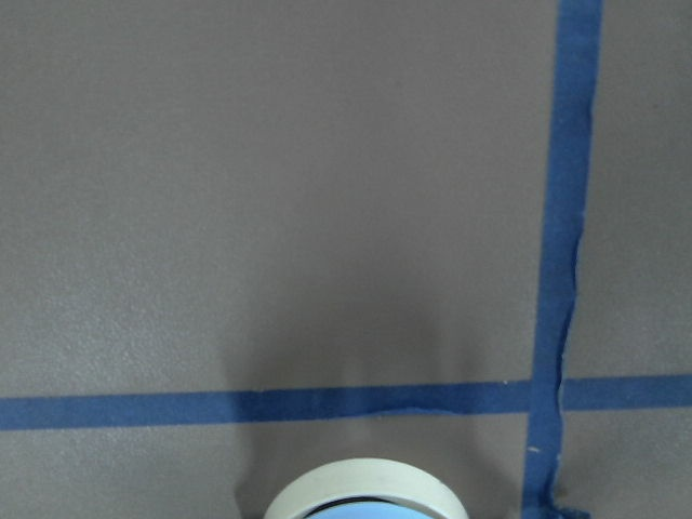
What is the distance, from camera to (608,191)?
135mm

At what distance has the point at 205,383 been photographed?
0.490 feet

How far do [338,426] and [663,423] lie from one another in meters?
0.101

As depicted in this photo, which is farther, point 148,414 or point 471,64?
point 148,414

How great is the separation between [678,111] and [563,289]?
54 mm

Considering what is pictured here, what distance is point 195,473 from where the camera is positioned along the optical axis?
15.9 centimetres

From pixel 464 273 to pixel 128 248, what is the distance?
0.302 feet

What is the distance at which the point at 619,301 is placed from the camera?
14.4 centimetres

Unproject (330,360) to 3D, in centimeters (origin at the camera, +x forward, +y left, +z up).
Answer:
(14.6, 0.5, -2.8)

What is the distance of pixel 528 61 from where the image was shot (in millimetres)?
126

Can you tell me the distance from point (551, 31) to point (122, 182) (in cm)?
11.6

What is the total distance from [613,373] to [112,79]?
0.161 m

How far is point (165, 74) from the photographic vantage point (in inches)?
4.91

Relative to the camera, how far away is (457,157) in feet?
0.429

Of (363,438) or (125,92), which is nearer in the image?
(125,92)

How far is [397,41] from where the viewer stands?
0.124 meters

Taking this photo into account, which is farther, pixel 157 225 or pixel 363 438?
pixel 363 438

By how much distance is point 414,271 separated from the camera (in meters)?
0.139

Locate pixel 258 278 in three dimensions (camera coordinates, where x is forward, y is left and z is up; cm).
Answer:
(13.8, 2.4, -0.4)

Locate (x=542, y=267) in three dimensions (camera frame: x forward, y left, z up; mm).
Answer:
(140, -55, -1)
